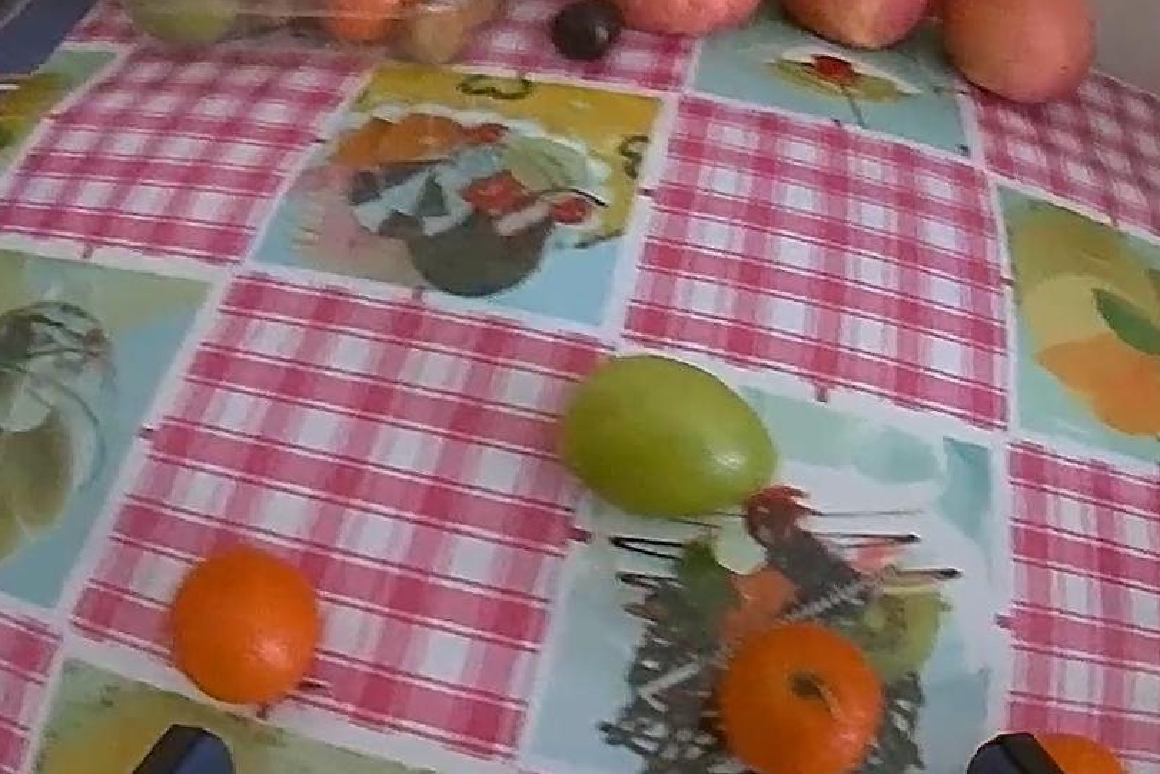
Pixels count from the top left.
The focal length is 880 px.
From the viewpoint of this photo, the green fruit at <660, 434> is 20 centimetres away.
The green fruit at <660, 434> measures 5 centimetres across.
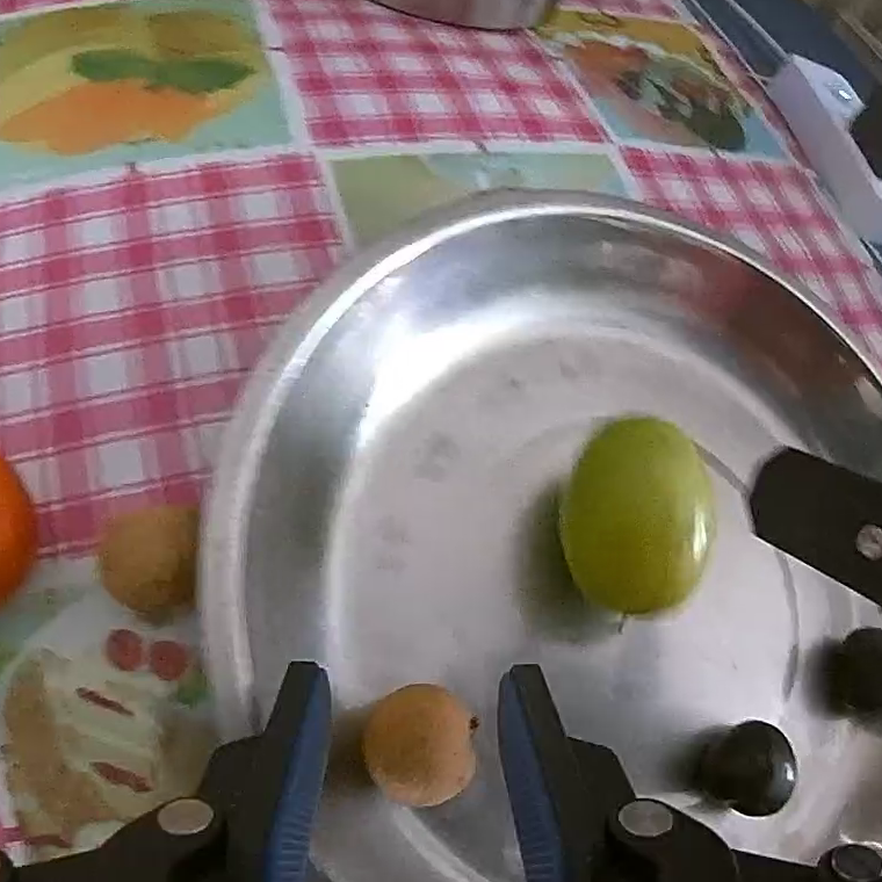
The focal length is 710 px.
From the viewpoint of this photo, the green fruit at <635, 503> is 16 centimetres away.
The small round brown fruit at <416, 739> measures 2 centimetres across.
